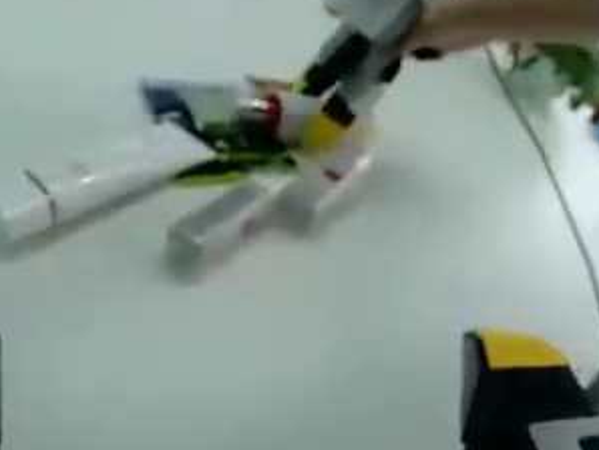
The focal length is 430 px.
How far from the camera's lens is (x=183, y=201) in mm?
315

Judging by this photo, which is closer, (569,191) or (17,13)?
(17,13)

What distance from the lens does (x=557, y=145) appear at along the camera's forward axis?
791 millimetres

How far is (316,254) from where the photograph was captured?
32.7 cm

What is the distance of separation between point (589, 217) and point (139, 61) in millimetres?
701

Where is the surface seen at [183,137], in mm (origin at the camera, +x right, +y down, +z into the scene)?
(-99, -74, 353)

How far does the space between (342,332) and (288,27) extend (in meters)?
0.592

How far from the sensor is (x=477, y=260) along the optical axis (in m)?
0.396

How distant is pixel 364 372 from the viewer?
26.6cm

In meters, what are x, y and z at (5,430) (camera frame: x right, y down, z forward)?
(-0.135, 0.110, 0.156)

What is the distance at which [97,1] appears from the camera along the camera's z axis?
534 mm

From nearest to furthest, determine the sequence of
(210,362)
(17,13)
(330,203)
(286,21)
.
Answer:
(210,362) < (330,203) < (17,13) < (286,21)

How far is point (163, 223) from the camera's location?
292 millimetres

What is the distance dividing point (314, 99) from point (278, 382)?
28.3 cm

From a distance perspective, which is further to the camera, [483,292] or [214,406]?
[483,292]

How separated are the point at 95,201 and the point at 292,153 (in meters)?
0.202

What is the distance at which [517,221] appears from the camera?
479 mm

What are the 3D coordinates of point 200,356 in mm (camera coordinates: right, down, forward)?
(-54, 77, 234)

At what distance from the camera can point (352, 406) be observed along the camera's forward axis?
24.5 cm

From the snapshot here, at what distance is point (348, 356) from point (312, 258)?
0.084 m

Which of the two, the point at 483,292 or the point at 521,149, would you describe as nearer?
the point at 483,292

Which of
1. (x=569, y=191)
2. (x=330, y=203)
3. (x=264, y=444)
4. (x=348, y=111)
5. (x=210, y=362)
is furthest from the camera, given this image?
(x=569, y=191)

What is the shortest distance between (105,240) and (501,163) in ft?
1.798
